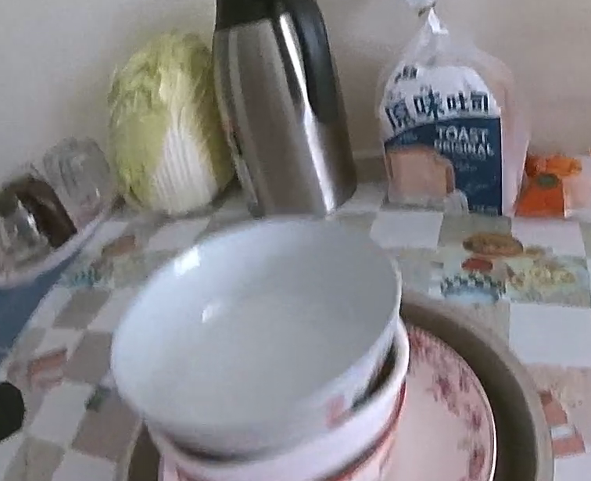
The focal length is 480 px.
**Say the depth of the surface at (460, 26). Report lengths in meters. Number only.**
0.480

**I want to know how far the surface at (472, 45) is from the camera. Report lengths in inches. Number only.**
15.5

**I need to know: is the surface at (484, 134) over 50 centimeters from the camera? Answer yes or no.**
No

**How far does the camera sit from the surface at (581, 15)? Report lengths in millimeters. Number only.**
416

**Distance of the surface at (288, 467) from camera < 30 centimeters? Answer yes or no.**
Yes

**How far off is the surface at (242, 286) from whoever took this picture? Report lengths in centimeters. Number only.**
21.9

